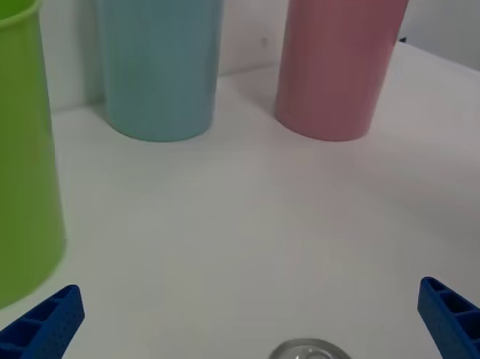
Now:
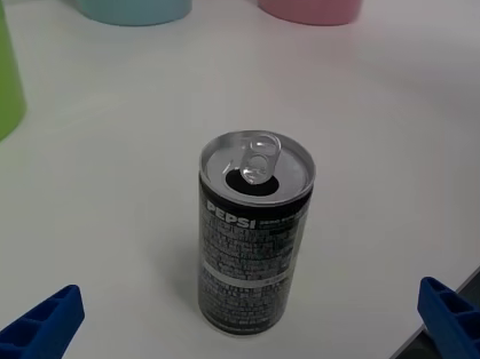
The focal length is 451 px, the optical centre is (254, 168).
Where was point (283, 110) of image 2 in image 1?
[306, 244]
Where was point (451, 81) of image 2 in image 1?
[460, 208]
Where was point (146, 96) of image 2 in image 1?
[177, 227]
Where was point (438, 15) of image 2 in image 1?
[442, 127]
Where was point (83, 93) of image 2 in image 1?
[117, 223]
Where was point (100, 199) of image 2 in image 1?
[142, 354]
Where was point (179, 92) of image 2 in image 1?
[207, 221]
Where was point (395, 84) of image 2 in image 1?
[408, 211]
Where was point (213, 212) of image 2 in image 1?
out of view
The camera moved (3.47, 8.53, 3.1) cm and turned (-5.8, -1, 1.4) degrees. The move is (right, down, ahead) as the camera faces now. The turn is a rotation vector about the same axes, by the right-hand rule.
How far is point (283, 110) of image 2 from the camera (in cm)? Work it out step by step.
Match in image 1: (306, 244)
Lens distortion: small
With the camera's turn undone = (306, 244) rotated by (5.8, 1, -1.4) degrees = (315, 196)
Shift in y = 196 − 110 = 86 px
Pixels from centre = 196 − 168 = 28 px
Depth = (focal length × move down − pixels from centre × move ahead) ÷ shift = (451 × 8.53 − 28 × 3.1) ÷ 86 = (3847.03 − 86.8) ÷ 86 = 3760.23 ÷ 86 = 43.7 cm
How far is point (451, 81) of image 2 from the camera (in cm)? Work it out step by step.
Match in image 1: (460, 208)
Lens distortion: small
With the camera's turn undone = (460, 208) rotated by (5.8, 1, -1.4) degrees = (469, 157)
Shift in y = 157 − 81 = 76 px
Pixels from centre = 157 − 168 = -11 px
Depth = (focal length × move down − pixels from centre × move ahead) ÷ shift = (451 × 8.53 − (-11) × 3.1) ÷ 76 = (3847.03 − (-34.1)) ÷ 76 = 3881.13 ÷ 76 = 51.1 cm
